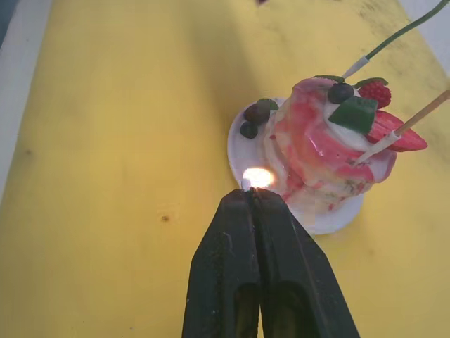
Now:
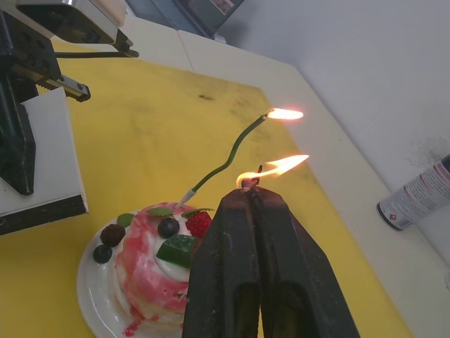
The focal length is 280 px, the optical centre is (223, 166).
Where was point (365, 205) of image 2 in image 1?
out of view
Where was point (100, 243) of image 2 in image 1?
[245, 120]
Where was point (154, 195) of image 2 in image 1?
[286, 87]
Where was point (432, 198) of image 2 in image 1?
out of view
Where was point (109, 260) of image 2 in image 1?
[256, 136]
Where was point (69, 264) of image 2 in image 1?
[217, 136]
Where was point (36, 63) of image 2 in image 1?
out of view
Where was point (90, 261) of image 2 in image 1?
[237, 135]
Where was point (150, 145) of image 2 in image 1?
[279, 39]
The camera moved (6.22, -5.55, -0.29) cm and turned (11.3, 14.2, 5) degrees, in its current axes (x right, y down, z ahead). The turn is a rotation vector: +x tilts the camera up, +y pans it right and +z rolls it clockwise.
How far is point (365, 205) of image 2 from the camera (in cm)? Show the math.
In image 1: out of view, so can't triangulate
Depth: about 52.4 cm
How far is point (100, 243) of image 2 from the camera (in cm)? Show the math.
In image 1: (245, 120)
Lens distortion: small
Without the rotation = (245, 120) rotated by (-11.3, -14.2, -5) degrees = (173, 177)
Shift in x = 173 - 100 = 73 px
Pixels from centre = 173 - 223 = -50 px
Depth = (focal length * move right - pixels from centre * move ahead) / shift = (280 * 6.22 - (-50) * (-0.29)) / 73 = (1741.6 - 14.5) / 73 = 1727.1 / 73 = 23.7 cm
